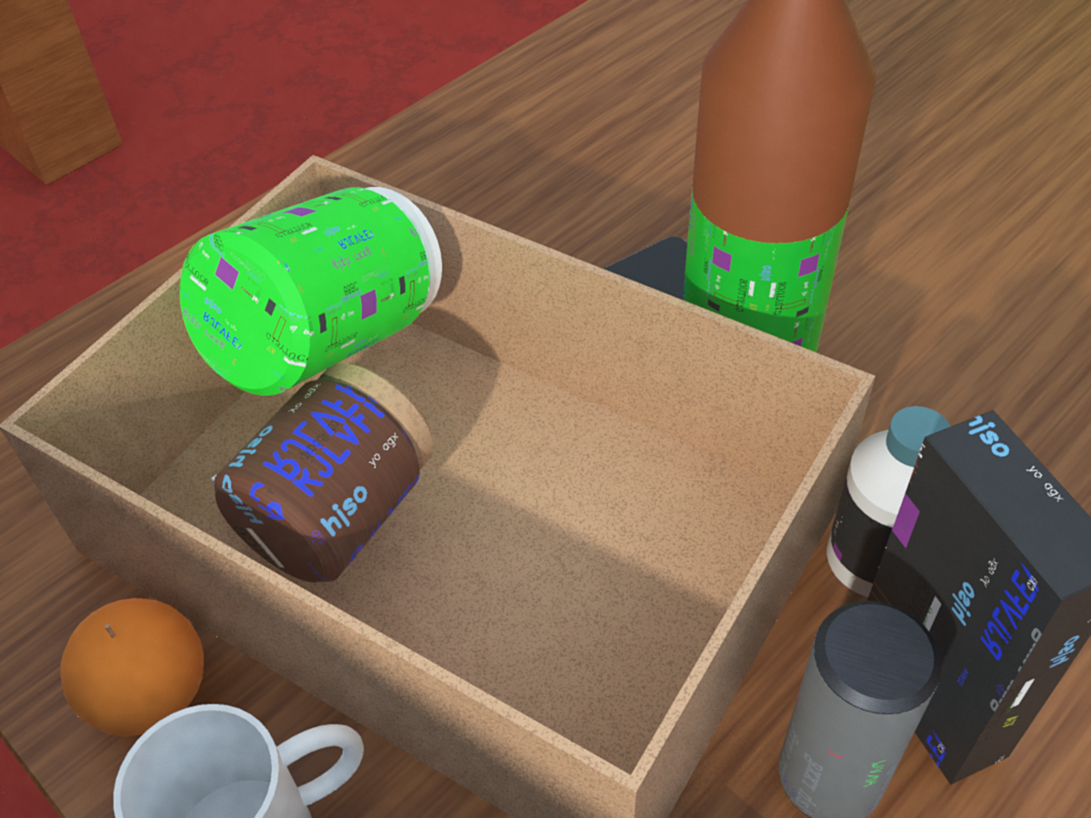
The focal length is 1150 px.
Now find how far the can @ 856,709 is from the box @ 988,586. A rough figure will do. 78 mm
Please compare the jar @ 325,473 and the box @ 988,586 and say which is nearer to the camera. the box
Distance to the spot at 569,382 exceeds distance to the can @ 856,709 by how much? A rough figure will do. 273 mm
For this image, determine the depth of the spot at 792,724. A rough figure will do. 546 mm
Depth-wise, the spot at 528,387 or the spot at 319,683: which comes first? the spot at 319,683
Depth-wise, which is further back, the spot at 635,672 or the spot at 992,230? the spot at 992,230
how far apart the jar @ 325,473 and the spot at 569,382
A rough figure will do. 211 mm
